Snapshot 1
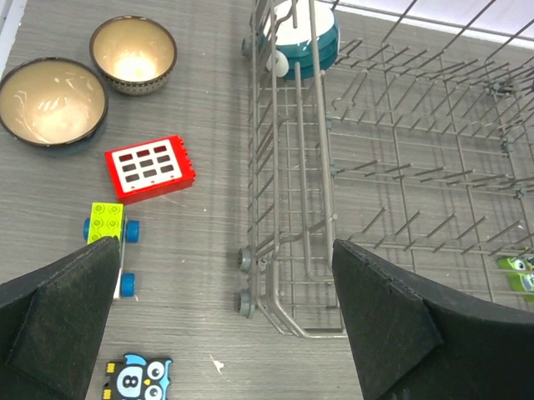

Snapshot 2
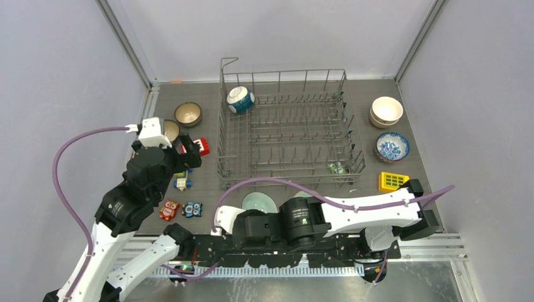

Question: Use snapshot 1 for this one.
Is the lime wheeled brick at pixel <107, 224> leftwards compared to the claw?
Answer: Yes

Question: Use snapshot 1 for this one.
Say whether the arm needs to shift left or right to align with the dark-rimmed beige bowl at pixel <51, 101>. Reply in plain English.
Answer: Easy: left.

